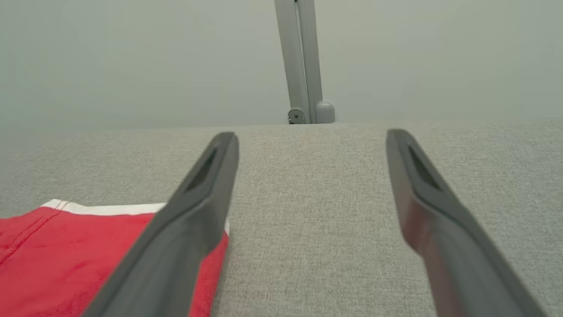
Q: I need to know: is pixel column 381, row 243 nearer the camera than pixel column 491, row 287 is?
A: No.
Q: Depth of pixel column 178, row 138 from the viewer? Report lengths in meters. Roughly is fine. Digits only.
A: 0.48
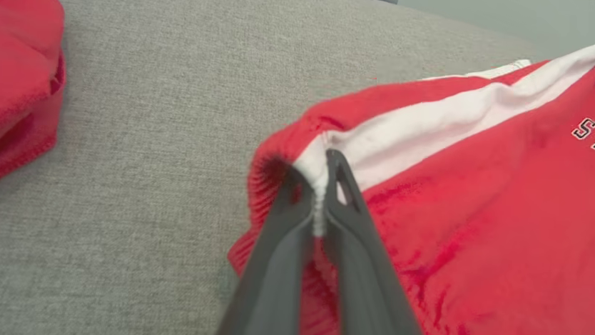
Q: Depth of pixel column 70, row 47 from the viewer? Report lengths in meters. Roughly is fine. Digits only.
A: 0.19
